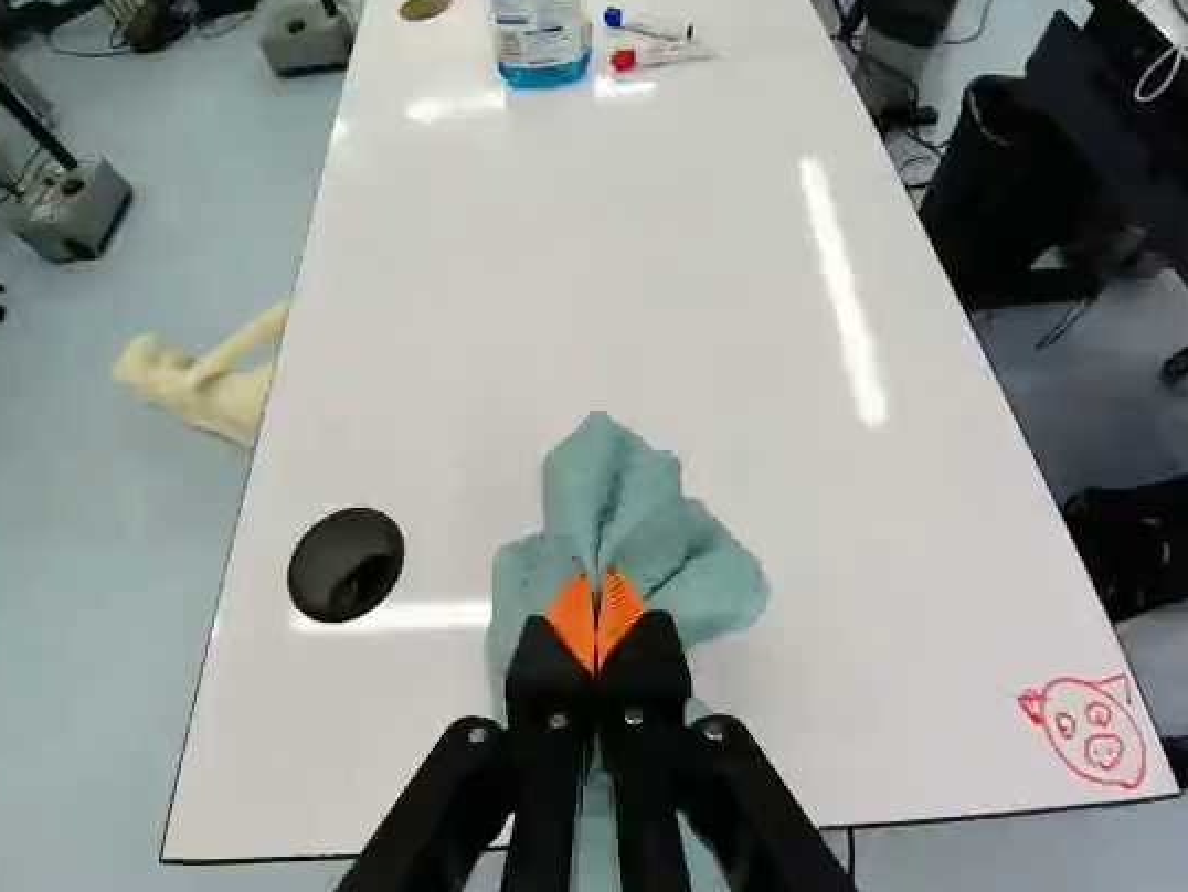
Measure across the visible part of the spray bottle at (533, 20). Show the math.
True size: about 9.8 cm
Edge pixels: (493, 26), (583, 13)
Apparent size = sqrt((583 - 493)^2 + (26 - 13)^2) = 91 px
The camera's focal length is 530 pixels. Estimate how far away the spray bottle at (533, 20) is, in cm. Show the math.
Depth = focal length * true size / apparent size = 530 * 9.8 / 91 = 57.1 cm
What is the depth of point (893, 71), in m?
1.602
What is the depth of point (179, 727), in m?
1.106
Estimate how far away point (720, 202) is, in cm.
50.0
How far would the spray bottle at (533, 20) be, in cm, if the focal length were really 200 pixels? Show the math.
Depth = focal length * true size / apparent size = 200 * 9.8 / 91 = 21.5 cm
